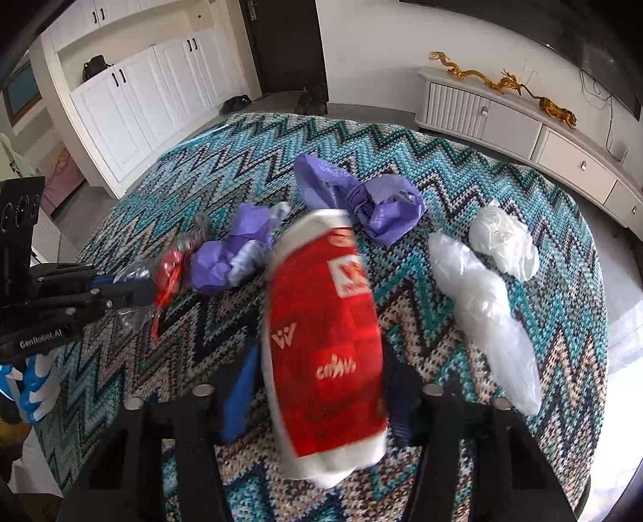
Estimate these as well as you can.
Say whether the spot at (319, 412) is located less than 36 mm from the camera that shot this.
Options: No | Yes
No
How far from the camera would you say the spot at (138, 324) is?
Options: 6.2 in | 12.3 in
6.2 in
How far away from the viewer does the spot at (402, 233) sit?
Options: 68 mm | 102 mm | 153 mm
153 mm
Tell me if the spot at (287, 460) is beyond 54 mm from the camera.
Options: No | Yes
Yes
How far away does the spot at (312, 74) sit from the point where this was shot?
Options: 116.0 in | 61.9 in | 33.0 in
61.9 in
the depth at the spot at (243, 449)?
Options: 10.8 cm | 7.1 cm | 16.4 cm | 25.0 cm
10.8 cm
